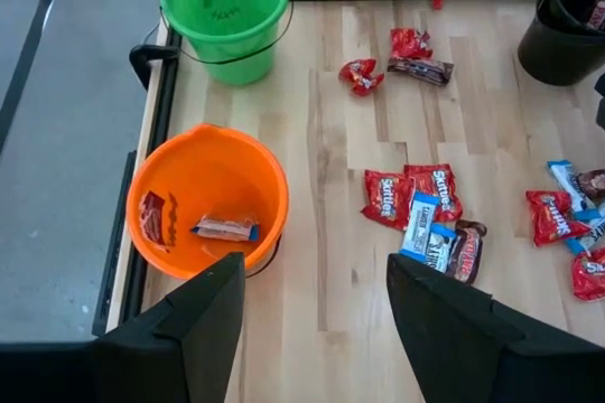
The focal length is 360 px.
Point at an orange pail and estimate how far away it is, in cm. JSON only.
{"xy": [208, 202], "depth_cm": 49.2}
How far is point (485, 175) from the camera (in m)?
0.514
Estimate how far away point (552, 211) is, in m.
0.468
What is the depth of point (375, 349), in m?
0.445
